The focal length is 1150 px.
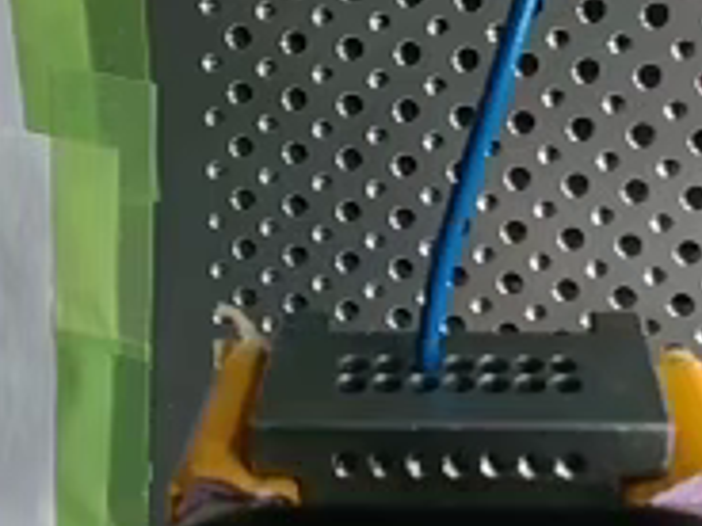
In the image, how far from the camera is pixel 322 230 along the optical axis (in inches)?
16.64

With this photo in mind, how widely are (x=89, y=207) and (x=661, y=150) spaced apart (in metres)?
0.213

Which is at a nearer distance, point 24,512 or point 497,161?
point 497,161

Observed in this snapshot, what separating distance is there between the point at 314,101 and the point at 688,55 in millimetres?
128

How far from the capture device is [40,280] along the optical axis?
1.521ft

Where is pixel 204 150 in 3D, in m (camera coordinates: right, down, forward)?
(-0.053, -0.041, 0.419)

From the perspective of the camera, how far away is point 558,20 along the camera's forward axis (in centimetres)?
36.5

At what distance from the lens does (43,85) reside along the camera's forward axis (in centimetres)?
42.6

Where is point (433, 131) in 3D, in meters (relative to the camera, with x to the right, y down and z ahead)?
(0.028, -0.045, 0.392)

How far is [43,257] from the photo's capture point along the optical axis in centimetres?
45.8

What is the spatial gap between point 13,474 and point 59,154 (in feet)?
0.511

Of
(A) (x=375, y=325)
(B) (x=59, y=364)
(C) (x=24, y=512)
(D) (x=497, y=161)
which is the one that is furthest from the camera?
(C) (x=24, y=512)

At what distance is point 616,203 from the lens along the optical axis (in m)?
0.385

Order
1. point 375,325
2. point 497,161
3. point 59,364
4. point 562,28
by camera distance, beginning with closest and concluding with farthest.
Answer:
point 562,28 → point 497,161 → point 375,325 → point 59,364

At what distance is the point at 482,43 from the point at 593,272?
0.296ft

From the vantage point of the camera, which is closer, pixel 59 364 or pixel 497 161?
pixel 497 161

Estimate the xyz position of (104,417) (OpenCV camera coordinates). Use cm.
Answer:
(-10.0, 6.3, 48.1)

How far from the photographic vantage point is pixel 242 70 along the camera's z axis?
1.318 feet

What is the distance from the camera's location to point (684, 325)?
1.301 ft

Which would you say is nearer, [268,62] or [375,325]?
[268,62]

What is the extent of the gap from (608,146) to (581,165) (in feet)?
0.037

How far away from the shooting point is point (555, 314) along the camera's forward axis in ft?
1.340

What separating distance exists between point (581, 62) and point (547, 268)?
2.95 inches
